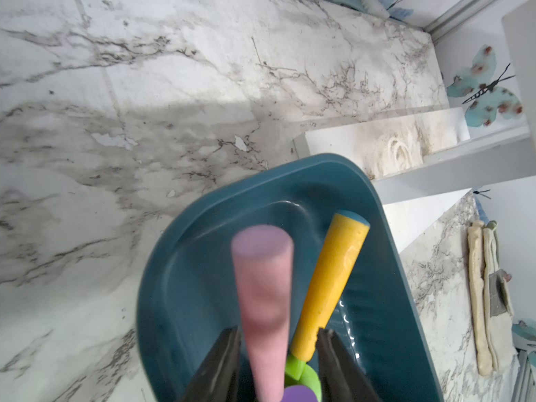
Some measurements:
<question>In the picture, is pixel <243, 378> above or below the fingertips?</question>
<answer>Pixel <243, 378> appears below the fingertips in the picture.</answer>
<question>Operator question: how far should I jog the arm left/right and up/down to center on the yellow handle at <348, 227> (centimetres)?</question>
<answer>You'd go 4.2 cm right and 1.7 cm up.</answer>
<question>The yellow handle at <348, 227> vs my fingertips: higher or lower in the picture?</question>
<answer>In the picture, the yellow handle at <348, 227> appears higher than the fingertips.</answer>
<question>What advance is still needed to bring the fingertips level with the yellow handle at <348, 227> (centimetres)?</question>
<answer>Estimated 5.6 cm.</answer>
